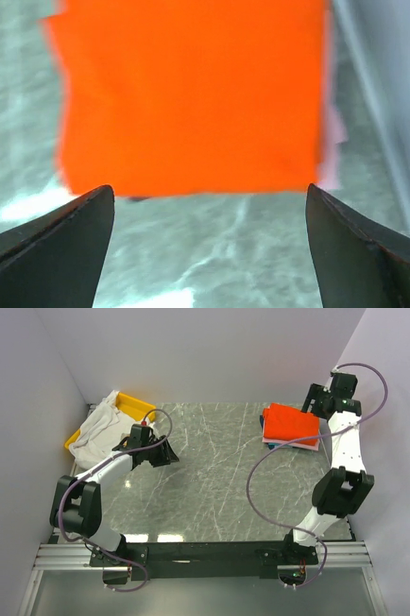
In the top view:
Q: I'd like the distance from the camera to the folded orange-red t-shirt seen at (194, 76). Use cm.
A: Approx. 30.8 cm.
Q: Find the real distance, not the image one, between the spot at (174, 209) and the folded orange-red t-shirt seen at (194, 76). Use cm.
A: Approx. 15.9 cm.
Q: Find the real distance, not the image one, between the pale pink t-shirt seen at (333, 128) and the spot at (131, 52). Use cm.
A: Approx. 18.0 cm.
